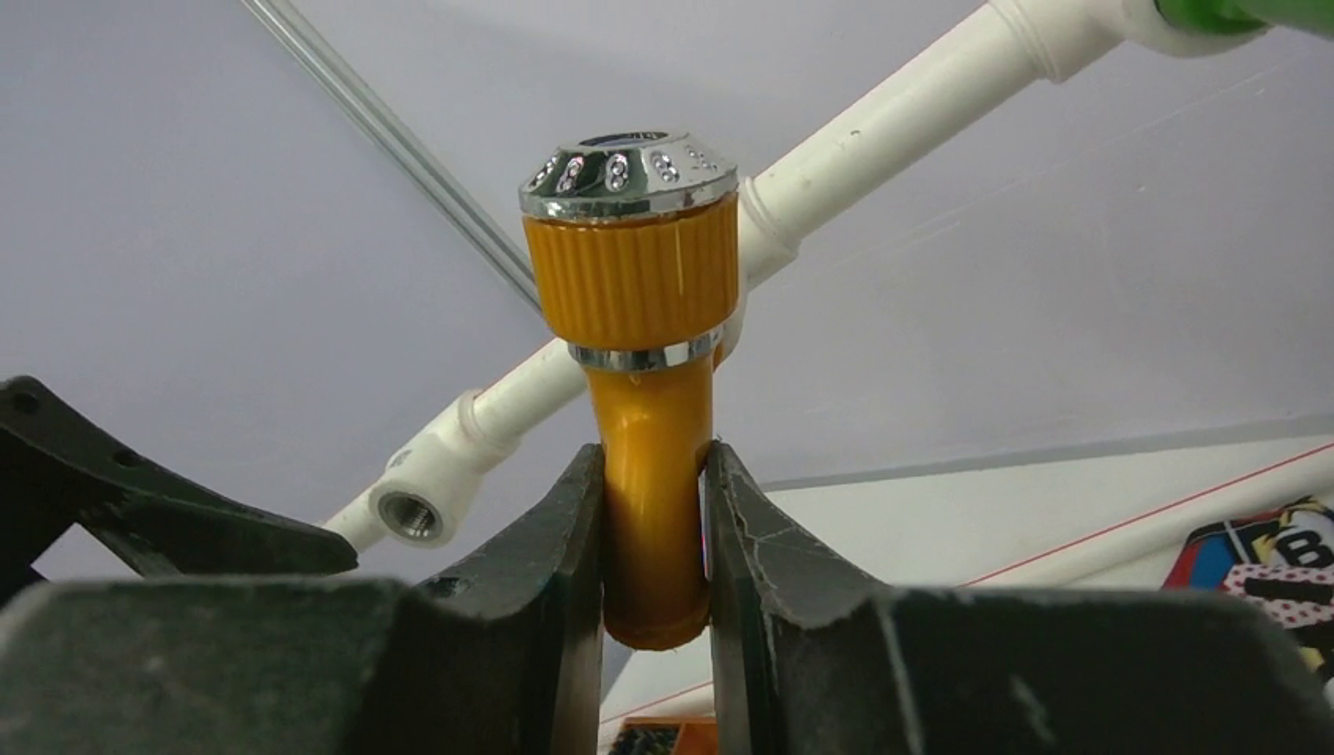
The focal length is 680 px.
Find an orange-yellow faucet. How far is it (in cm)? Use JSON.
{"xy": [626, 200], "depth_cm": 9.6}
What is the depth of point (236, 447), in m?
0.655
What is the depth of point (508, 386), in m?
0.264
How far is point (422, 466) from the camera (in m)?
0.272
